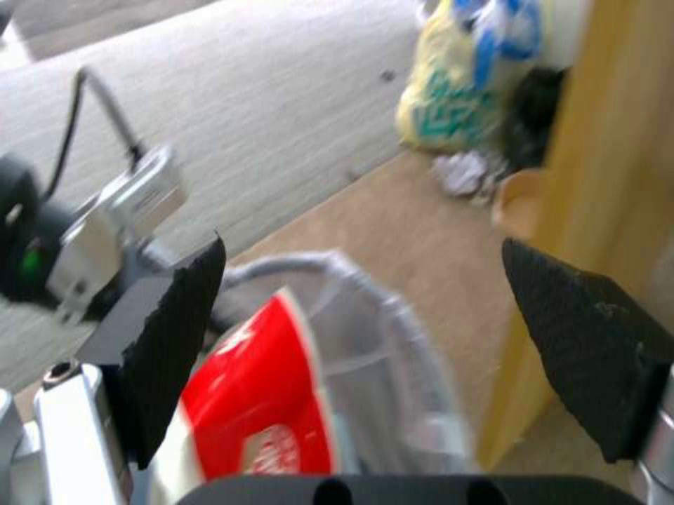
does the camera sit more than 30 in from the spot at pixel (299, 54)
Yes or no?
yes

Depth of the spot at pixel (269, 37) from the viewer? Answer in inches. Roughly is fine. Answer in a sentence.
The spot at pixel (269, 37) appears at a camera distance of 69 in.

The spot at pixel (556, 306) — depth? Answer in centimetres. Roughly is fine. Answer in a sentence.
From the lens, the spot at pixel (556, 306) is about 9 cm away.

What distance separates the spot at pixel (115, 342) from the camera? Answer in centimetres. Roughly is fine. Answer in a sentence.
The estimated depth of the spot at pixel (115, 342) from the camera is 7 cm.

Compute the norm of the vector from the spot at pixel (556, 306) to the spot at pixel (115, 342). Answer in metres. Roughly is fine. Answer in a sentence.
The segment joining the spot at pixel (556, 306) and the spot at pixel (115, 342) has a length of 0.11 m.

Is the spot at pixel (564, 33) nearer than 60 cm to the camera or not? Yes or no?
no

